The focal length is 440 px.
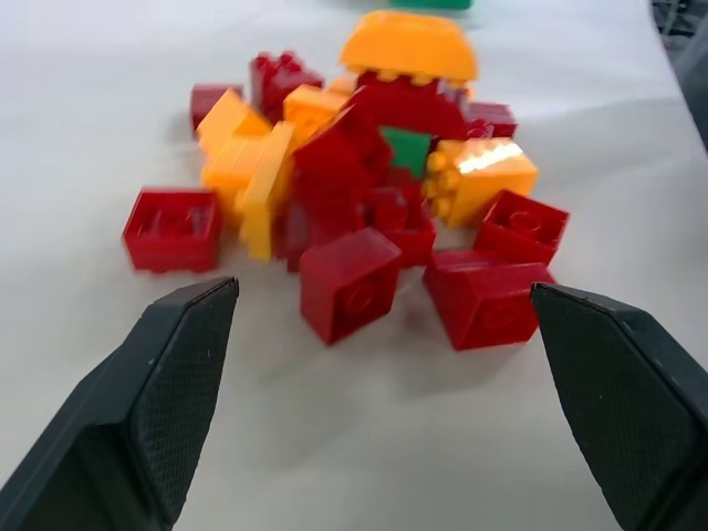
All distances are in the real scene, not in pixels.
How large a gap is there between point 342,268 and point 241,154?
0.247 ft

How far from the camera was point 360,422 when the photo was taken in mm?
138

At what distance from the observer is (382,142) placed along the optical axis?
7.29 inches

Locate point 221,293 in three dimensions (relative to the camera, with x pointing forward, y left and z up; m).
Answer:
(0.092, 0.028, -0.006)

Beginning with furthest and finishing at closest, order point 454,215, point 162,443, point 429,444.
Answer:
point 454,215, point 429,444, point 162,443

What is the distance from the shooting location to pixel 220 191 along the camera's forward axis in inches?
6.94

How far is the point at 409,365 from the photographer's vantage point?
0.154 meters

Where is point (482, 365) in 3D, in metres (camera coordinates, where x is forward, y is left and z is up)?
(0.155, -0.046, -0.035)

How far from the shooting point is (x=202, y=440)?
0.262ft

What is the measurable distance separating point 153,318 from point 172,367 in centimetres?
1.1

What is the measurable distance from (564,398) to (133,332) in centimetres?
8.1

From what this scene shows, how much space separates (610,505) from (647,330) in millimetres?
30

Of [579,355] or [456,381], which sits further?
[456,381]

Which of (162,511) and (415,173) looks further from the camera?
(415,173)

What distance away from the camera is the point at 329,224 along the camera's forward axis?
0.171 meters

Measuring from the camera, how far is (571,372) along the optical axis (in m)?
0.086

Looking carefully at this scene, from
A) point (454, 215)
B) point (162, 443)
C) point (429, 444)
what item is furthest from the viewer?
point (454, 215)

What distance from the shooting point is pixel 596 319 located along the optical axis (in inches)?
3.06

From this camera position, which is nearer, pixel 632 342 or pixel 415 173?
pixel 632 342

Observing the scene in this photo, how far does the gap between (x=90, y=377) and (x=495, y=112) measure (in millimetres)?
253

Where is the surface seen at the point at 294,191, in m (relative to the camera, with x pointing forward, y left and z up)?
(0.183, 0.025, 0.031)

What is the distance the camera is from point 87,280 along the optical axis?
0.166m
